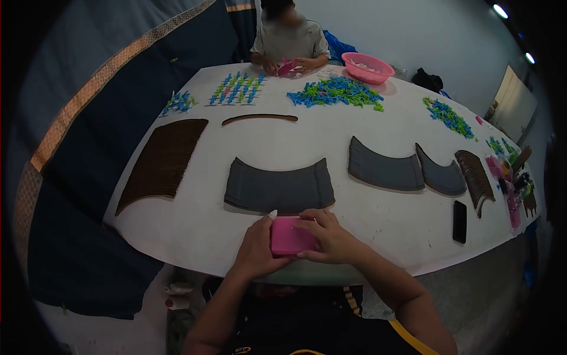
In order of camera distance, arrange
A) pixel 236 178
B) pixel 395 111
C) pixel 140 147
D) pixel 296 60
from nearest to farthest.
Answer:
pixel 236 178 < pixel 140 147 < pixel 395 111 < pixel 296 60

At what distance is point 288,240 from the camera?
386mm

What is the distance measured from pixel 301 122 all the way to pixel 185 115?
20.57 inches

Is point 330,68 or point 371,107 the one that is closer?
point 371,107

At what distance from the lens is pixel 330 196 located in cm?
49.1

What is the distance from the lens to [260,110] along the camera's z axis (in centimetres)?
70.4

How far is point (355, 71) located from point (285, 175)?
81.4 cm

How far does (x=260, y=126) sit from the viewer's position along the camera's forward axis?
2.132 feet

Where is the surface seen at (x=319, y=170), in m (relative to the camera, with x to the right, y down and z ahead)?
(0.111, -0.026, 0.533)

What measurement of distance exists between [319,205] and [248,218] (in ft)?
0.634

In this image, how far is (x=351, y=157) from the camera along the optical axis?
56.2 centimetres

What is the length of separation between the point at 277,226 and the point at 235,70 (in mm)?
994

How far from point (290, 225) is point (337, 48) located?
225.5 cm

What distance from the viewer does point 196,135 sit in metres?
0.627

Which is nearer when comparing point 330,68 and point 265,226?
point 265,226

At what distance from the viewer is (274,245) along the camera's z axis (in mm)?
380

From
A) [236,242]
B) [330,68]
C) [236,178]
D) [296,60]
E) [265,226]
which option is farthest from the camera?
[330,68]

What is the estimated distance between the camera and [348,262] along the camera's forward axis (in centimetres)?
34.6

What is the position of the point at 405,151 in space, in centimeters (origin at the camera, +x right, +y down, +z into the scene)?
(47.4, -10.7, 57.5)

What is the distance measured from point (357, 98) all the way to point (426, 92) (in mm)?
802

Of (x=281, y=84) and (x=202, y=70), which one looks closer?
(x=281, y=84)

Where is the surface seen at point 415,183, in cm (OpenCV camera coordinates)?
(45.6, 1.6, 50.1)

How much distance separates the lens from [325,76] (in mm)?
874
